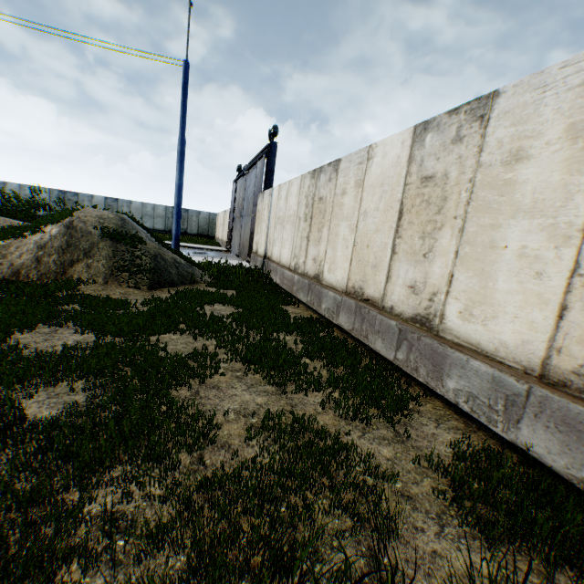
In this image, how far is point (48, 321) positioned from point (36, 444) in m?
3.09

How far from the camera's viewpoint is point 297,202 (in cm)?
919

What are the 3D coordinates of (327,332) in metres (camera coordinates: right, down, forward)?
(0.73, 0.85, 6.08)

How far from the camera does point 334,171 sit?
6.96 meters

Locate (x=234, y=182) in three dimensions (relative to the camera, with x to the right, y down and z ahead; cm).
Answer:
(-474, -899, 2388)

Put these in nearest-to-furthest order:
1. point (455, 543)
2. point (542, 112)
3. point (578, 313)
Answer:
1. point (455, 543)
2. point (578, 313)
3. point (542, 112)

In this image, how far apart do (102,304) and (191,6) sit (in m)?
12.8

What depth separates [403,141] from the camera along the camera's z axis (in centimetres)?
472

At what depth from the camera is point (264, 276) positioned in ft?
38.2

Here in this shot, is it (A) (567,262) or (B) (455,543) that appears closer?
(B) (455,543)

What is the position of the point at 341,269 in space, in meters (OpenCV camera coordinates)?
(1.08, -0.49, 6.34)

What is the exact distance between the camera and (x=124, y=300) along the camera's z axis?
6.19 m

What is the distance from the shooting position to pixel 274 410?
126 inches

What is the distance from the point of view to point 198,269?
987 centimetres

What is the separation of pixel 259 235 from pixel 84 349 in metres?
10.6

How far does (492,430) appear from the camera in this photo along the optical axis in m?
3.37

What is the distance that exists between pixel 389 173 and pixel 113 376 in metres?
5.03

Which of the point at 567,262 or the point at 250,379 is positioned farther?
the point at 250,379

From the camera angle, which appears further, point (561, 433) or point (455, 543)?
point (561, 433)

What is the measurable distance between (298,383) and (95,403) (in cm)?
213

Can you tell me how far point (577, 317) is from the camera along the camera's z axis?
251 cm

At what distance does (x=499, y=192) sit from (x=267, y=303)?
5490 mm

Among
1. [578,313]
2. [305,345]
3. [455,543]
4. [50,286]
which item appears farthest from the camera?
[50,286]
